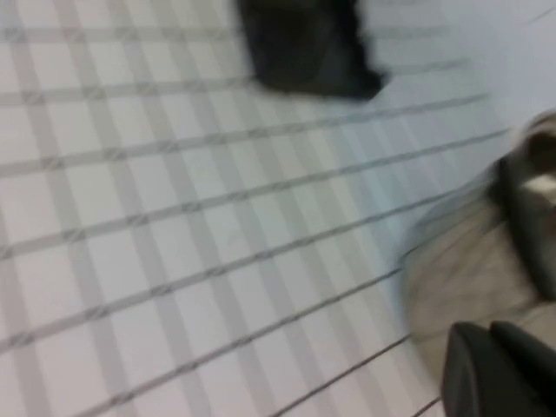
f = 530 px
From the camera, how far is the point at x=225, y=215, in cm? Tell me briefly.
Seen from the camera, the point at x=225, y=215 lies at a depth of 36.9 centimeters.
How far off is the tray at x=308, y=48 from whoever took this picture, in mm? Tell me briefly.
Along the camera's viewing axis, the tray at x=308, y=48 is 479 millimeters out.
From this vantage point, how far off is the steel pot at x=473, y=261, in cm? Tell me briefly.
In this image, the depth of the steel pot at x=473, y=261 is roughly 36.3 centimeters.
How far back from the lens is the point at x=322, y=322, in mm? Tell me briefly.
The point at x=322, y=322 sits 369 millimeters from the camera.
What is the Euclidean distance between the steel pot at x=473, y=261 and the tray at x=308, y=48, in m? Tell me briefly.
The 3D distance between the steel pot at x=473, y=261 and the tray at x=308, y=48 comes to 0.242 meters.
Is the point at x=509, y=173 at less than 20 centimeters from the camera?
No.
